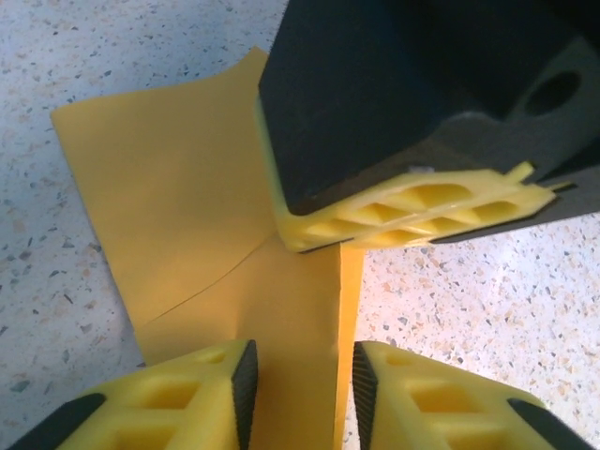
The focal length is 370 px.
What up/down adjustment of the end effector, in its own frame, centers it on the yellow paper seen at (167, 164) (cm)? 2.8 up
How much more forward travel do the fingers need to be level with the yellow paper seen at (167, 164) (cm)? 7.2
Does reaching the yellow paper seen at (167, 164) mean moving the hand left or right? left
